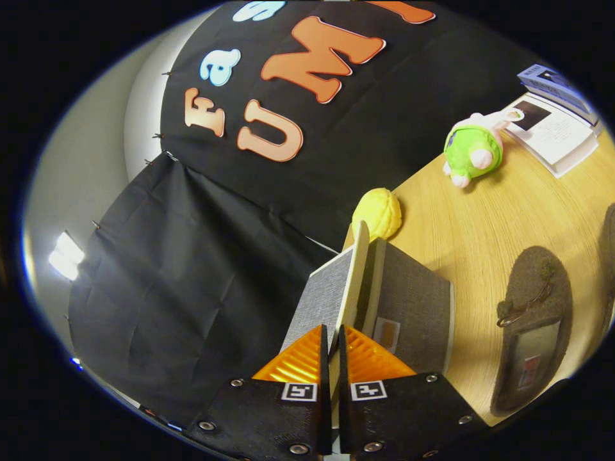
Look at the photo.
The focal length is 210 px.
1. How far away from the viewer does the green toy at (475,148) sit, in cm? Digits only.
23.8
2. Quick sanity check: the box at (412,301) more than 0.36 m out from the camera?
no
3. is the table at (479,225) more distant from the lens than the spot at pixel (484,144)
yes
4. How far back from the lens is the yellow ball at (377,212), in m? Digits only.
0.492
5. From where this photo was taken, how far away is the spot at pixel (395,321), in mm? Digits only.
174
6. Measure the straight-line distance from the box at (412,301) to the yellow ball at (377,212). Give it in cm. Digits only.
33.0
